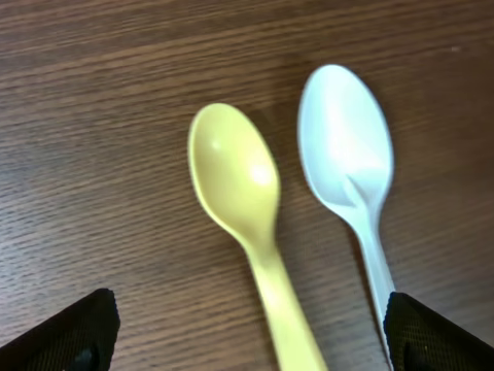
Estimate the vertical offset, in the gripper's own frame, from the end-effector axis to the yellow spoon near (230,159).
up by 2.5 centimetres
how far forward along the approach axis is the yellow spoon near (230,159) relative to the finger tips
5.3 centimetres
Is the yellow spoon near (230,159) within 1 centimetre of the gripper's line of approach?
no
